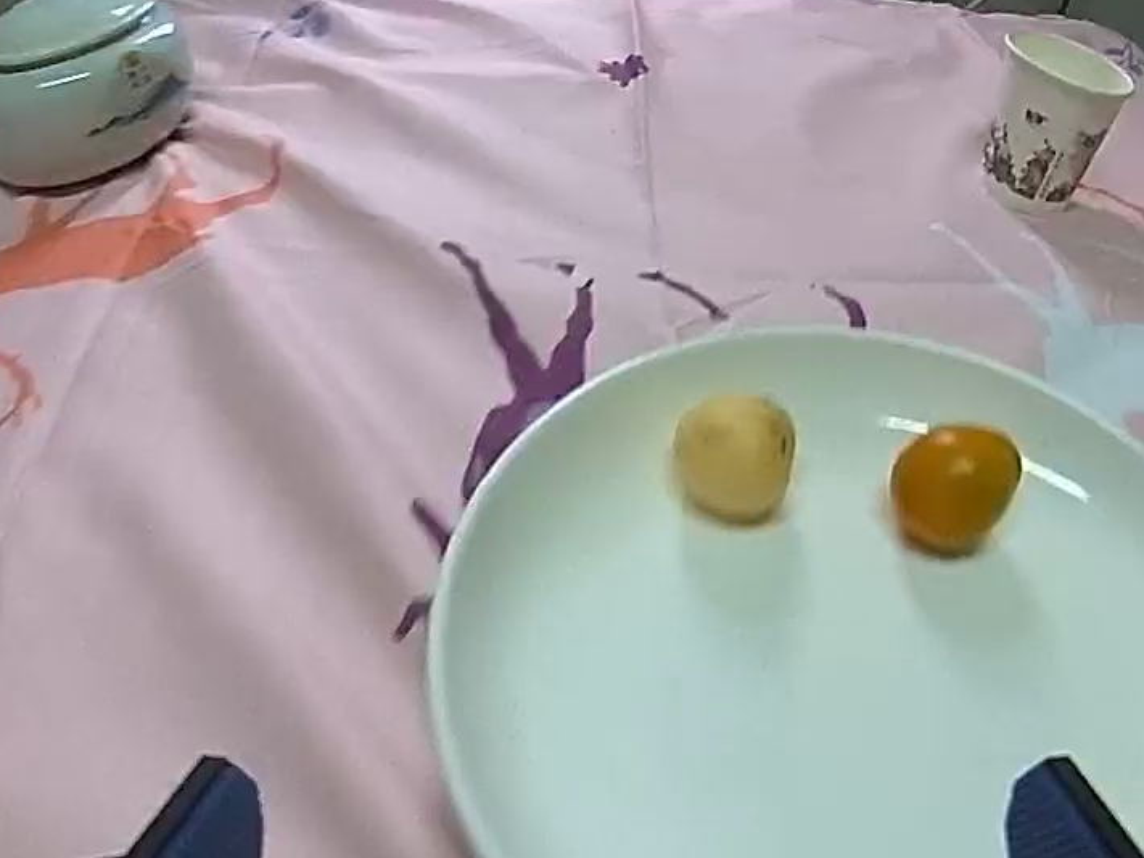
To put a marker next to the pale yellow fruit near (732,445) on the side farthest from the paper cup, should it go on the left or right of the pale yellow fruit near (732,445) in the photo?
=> Left.
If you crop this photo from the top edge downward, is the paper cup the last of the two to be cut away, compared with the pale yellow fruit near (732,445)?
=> No.
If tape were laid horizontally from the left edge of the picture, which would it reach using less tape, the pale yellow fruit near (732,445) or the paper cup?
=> The pale yellow fruit.
